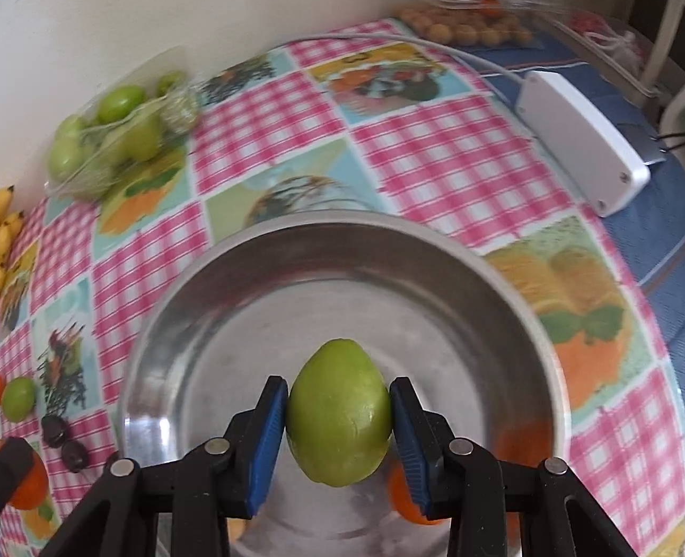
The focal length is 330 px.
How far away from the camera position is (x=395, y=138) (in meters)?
0.222

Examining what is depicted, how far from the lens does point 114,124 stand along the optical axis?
22.0 centimetres

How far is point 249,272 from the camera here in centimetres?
18.2

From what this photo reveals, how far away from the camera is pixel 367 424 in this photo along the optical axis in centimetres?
9.8

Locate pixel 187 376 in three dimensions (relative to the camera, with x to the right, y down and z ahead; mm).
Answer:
(-95, 59, 177)

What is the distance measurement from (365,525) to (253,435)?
109 millimetres

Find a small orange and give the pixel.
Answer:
(406, 504)

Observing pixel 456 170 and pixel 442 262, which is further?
pixel 456 170

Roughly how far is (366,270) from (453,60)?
0.805 ft

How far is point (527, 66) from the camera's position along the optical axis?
249mm

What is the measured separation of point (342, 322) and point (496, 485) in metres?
0.129

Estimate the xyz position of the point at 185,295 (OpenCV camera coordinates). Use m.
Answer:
(-0.089, 0.009, 0.170)

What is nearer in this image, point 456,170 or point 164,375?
point 164,375

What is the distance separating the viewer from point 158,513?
0.059 metres

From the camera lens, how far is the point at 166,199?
9.31 inches

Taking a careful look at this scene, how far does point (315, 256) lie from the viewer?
0.182 meters

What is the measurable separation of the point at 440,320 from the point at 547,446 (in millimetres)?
87

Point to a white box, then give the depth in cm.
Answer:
[583, 138], 16.4 cm

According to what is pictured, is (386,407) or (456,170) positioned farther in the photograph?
(456,170)

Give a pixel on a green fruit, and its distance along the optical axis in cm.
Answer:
[338, 419], 9.7 cm
